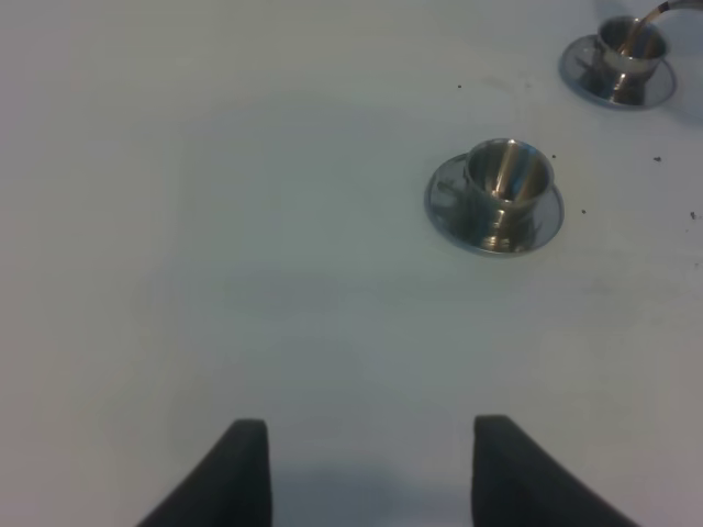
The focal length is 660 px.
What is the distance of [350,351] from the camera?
344 millimetres

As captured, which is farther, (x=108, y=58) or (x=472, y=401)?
(x=108, y=58)

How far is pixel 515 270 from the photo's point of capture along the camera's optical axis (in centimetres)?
38.8

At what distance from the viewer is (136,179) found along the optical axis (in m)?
0.407

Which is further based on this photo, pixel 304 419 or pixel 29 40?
pixel 29 40

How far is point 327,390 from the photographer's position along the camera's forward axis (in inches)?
12.94

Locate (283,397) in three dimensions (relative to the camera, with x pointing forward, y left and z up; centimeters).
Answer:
(32.4, 3.6, -6.3)

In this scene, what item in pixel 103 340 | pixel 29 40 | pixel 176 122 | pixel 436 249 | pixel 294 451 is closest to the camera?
pixel 294 451

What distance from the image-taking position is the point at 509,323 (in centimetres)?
36.4

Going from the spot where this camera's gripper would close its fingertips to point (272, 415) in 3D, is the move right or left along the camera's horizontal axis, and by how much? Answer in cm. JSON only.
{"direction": "left", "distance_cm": 4.4}

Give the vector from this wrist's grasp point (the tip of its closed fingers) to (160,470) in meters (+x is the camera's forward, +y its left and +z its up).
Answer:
(0.173, 0.090, -0.060)

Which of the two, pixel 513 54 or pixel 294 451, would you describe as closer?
pixel 294 451

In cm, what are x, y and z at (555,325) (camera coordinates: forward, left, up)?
(36.6, -10.8, -3.2)

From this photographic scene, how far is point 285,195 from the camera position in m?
0.409

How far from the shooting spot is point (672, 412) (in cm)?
33.9

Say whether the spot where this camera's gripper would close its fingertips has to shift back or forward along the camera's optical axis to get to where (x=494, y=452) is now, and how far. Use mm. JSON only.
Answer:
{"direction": "back", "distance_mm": 19}

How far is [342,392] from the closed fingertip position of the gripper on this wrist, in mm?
208

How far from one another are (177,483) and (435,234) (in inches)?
7.90

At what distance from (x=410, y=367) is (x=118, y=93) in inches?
10.95

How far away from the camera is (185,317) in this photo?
34.8 cm

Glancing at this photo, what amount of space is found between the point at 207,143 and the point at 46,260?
12.6cm

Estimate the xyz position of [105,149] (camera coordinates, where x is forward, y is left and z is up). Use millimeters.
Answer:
(421, 157, 74)

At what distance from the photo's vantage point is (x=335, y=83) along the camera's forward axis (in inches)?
19.05

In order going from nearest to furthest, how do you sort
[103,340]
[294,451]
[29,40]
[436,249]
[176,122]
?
[294,451], [103,340], [436,249], [176,122], [29,40]

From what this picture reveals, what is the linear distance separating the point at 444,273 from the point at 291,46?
0.235 metres

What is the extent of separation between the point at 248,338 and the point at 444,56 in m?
0.291

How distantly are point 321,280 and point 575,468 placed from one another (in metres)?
0.160
